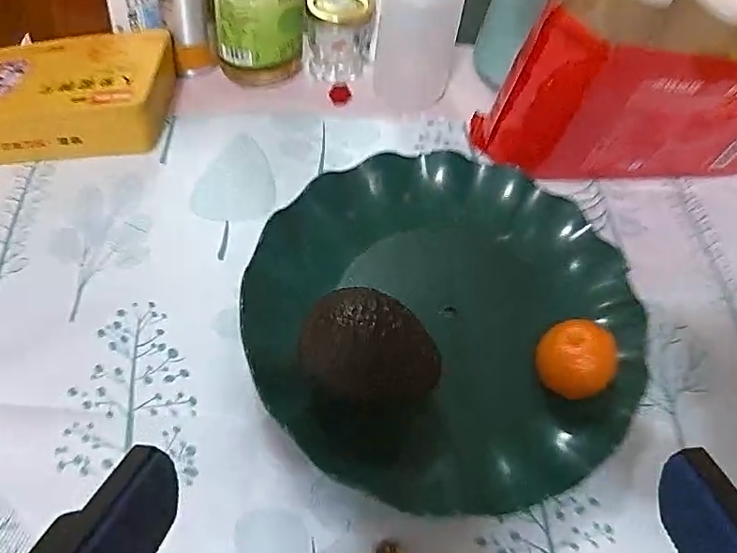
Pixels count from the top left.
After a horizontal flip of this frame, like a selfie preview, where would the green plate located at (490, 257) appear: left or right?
left

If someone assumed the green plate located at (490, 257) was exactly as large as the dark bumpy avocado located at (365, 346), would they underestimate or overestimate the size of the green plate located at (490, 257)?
underestimate

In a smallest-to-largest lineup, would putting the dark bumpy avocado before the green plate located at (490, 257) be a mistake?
no

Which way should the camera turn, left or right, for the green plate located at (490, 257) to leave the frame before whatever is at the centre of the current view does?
left

